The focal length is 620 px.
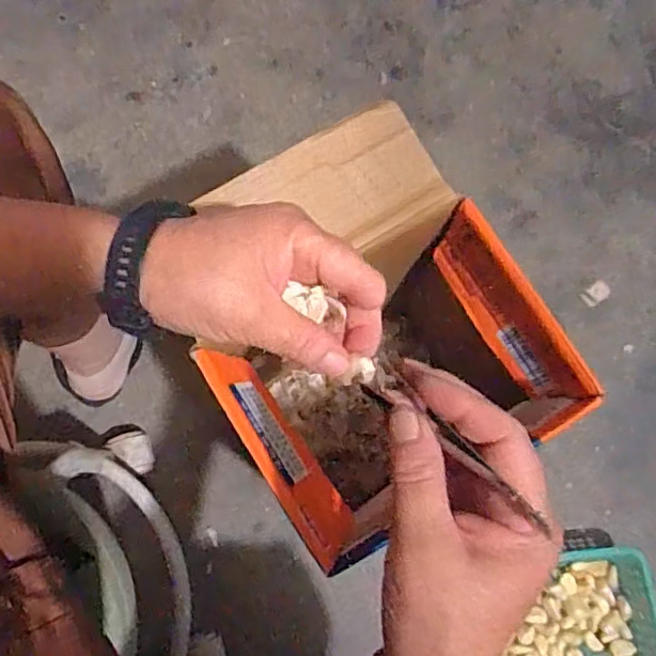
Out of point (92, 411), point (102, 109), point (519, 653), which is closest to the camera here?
point (519, 653)

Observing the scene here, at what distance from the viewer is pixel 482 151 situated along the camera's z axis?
0.808m

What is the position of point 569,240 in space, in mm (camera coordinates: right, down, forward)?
(306, -110, 788)

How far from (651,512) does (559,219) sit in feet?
1.197

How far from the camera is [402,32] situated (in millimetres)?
851

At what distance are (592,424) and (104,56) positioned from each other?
2.583ft

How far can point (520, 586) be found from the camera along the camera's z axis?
0.243m

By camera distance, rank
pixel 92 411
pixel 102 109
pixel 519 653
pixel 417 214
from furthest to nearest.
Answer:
1. pixel 102 109
2. pixel 92 411
3. pixel 519 653
4. pixel 417 214

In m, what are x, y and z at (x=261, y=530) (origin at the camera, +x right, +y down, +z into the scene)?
(-0.076, 0.230, 0.709)

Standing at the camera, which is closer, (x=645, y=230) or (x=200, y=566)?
(x=200, y=566)

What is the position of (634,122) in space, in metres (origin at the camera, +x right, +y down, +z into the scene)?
(0.400, -0.269, 0.815)

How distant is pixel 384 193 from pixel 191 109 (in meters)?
0.504

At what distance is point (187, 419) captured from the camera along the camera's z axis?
0.737 metres

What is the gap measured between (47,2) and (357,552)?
0.855m

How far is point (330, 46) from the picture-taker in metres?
0.847

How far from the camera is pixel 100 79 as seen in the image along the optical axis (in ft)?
2.737

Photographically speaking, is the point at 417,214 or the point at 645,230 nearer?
the point at 417,214

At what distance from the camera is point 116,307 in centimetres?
27.5

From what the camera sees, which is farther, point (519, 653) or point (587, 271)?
point (587, 271)

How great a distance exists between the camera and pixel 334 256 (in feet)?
0.927

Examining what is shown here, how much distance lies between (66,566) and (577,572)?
543 millimetres

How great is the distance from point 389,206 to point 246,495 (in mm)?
425

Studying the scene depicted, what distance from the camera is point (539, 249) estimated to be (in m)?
0.791
